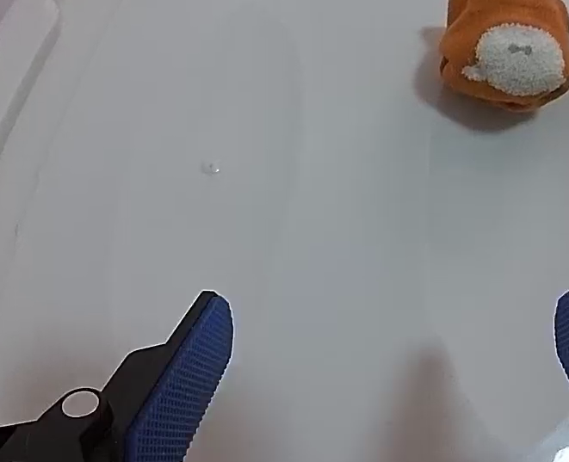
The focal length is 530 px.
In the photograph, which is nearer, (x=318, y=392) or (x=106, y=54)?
(x=318, y=392)

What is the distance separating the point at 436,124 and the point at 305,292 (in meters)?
0.084

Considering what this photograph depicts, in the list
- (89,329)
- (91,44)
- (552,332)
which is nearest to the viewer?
(552,332)

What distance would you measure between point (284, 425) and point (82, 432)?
0.313 ft

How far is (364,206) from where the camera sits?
0.188 meters

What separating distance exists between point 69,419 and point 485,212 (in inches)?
6.06

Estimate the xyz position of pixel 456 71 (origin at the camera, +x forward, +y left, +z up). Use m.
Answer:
(0.185, -0.064, 0.060)

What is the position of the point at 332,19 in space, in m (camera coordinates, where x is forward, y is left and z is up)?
(0.227, -0.020, 0.096)

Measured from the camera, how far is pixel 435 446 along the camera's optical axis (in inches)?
5.97

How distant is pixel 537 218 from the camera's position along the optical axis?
0.177m

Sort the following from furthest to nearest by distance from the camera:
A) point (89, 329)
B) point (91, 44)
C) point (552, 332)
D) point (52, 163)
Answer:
point (91, 44)
point (52, 163)
point (89, 329)
point (552, 332)

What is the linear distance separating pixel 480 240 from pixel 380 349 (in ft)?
0.174

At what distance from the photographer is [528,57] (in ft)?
0.537

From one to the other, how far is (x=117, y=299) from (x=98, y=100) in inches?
3.70

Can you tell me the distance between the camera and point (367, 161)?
7.69 inches

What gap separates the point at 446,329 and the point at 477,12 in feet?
0.381

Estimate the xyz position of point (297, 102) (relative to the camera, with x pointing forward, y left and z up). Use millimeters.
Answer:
(210, -5, 52)

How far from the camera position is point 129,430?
7.9 centimetres

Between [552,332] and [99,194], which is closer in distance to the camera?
[552,332]

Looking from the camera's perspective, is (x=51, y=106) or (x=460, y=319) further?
(x=51, y=106)

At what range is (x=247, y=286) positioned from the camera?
0.597 ft

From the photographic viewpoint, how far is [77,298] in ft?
0.615

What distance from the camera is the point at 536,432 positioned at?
0.484ft
